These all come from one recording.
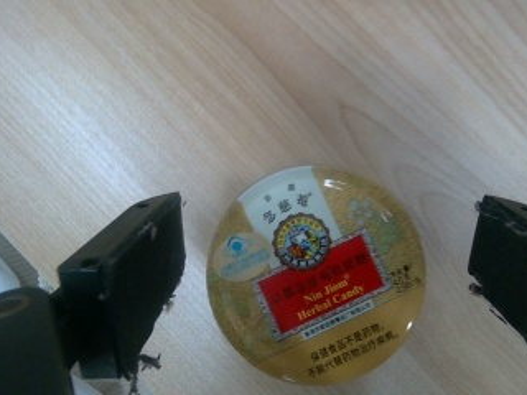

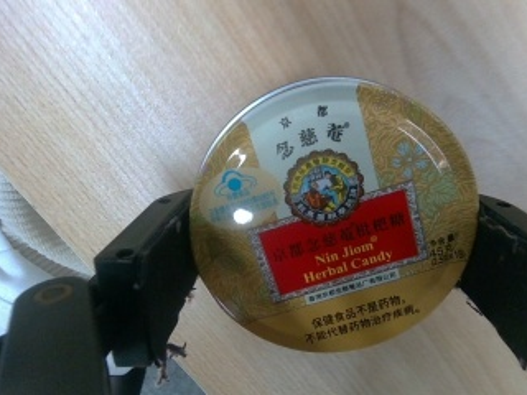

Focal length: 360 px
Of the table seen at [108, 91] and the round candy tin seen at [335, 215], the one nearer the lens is the round candy tin.
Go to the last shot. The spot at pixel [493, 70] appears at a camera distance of 105mm.
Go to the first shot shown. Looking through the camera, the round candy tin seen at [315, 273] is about 113mm away.
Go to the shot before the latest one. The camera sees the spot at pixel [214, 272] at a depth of 116mm.
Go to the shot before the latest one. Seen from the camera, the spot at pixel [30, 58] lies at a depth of 144mm.
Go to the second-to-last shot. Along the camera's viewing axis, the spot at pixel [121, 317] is 70mm out.
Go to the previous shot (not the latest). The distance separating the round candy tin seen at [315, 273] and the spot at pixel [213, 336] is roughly 53mm.
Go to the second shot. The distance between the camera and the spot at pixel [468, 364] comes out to 132mm.
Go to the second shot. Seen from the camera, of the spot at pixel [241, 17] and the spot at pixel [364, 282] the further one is the spot at pixel [241, 17].
